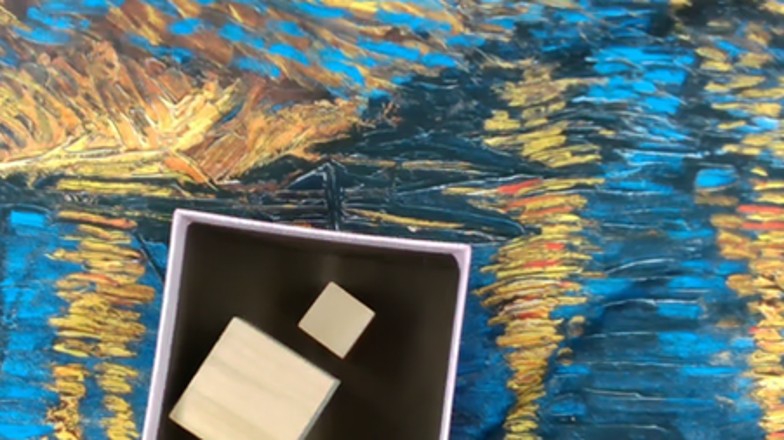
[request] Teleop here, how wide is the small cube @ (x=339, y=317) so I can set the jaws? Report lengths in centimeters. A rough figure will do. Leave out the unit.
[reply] 3
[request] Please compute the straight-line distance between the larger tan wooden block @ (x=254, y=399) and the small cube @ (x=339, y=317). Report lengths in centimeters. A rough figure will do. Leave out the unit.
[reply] 7
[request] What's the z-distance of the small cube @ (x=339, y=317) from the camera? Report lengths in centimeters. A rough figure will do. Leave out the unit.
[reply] 42
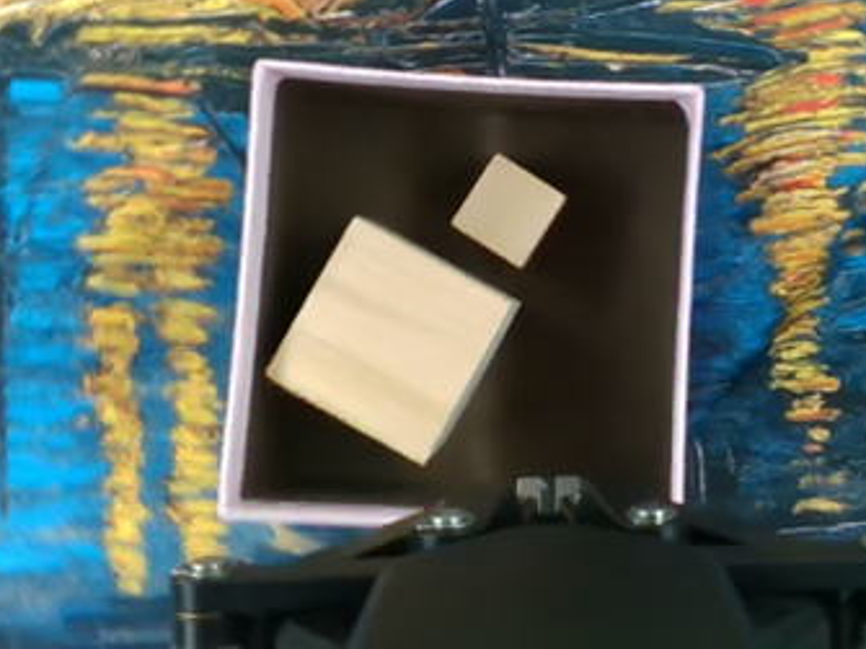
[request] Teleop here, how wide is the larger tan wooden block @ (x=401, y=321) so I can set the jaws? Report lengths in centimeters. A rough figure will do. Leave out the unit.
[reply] 6
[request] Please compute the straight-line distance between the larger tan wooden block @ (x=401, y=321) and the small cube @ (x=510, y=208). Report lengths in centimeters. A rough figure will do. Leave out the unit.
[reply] 6
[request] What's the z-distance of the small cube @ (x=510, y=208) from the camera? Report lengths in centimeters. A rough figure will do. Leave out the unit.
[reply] 42
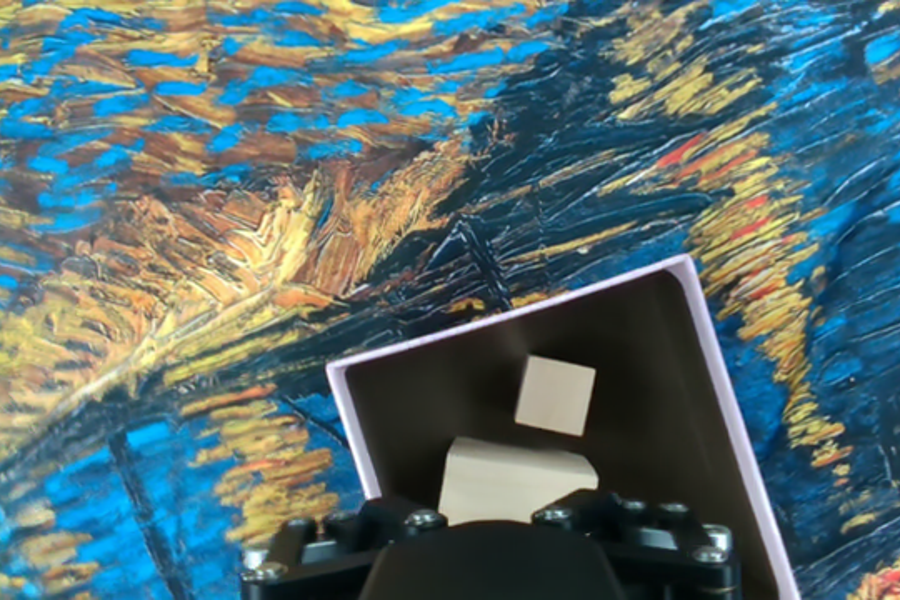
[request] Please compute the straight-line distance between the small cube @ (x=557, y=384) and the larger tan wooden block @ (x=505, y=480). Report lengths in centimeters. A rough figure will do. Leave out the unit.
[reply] 5
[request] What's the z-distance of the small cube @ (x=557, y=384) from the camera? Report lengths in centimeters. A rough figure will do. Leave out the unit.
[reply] 33
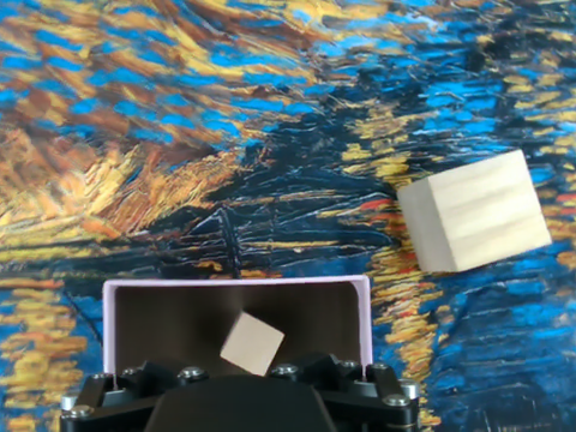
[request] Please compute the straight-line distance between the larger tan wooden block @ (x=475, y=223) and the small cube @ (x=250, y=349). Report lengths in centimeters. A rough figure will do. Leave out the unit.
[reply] 16
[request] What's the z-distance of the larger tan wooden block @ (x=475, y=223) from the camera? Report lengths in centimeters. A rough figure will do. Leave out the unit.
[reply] 32
